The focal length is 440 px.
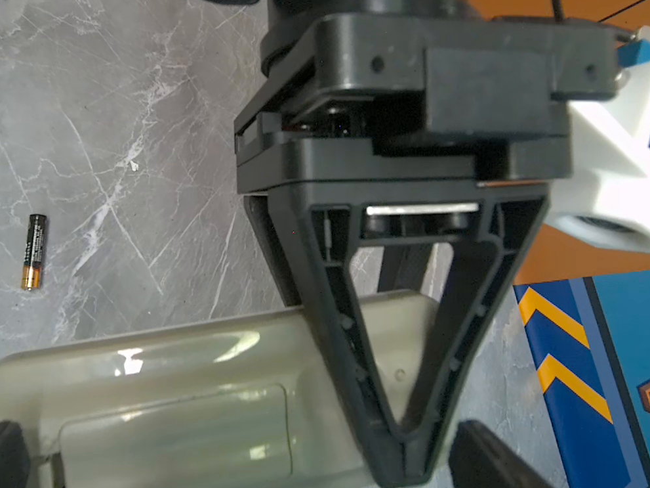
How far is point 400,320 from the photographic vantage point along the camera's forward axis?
133 mm

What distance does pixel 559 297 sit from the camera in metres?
0.657

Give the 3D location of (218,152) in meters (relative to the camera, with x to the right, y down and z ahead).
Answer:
(-0.092, -0.073, 0.362)

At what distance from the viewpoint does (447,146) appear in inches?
3.98

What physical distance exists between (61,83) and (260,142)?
0.806ft

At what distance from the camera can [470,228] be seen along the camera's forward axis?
0.114 meters

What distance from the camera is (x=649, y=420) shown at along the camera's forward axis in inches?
24.19

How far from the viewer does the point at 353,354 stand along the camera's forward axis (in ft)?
0.388

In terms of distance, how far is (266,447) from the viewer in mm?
118

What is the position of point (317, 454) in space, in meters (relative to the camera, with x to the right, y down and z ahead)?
(-0.003, 0.051, 0.124)

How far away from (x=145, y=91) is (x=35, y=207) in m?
0.121

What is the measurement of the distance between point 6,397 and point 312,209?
0.084 m

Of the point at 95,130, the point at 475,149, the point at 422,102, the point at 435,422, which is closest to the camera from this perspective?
the point at 422,102

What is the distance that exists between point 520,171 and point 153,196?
27.1 centimetres

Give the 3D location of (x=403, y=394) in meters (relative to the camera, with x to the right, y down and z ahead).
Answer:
(0.020, 0.037, 0.131)

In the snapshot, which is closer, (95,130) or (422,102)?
(422,102)

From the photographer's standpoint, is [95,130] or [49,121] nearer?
[49,121]

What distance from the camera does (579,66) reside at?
0.094 m

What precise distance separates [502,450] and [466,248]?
0.155ft

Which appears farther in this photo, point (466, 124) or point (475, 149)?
point (475, 149)

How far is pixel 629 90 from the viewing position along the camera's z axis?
0.150 m

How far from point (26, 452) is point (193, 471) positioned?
39mm

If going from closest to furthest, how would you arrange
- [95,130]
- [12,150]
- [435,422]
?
[435,422] → [12,150] → [95,130]
